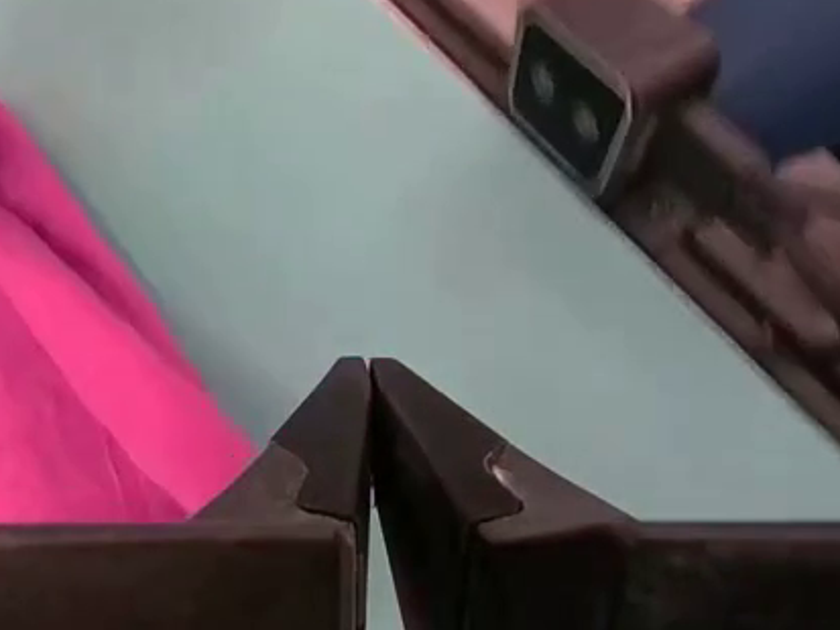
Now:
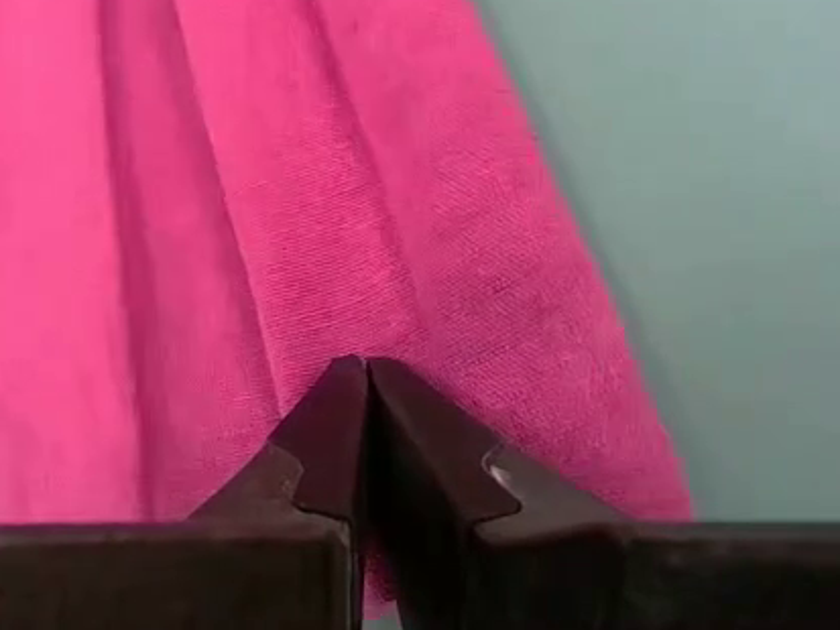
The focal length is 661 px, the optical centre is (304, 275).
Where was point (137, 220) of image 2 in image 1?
out of view
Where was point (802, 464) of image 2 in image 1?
out of view
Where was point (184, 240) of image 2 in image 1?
out of view
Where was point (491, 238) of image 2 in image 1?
hidden
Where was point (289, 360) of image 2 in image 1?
out of view
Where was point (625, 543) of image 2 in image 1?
on the gripper
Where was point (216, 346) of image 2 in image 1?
out of view
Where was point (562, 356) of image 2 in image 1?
out of view
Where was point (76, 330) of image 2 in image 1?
out of view
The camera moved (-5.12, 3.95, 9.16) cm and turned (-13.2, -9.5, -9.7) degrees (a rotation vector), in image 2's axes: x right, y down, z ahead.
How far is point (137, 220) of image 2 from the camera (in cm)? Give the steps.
Same point in image 1: out of view, so can't triangulate
Depth by eye: about 15.0 cm
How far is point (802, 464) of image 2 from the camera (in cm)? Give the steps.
Same point in image 1: out of view, so can't triangulate
Depth by eye: about 9.4 cm
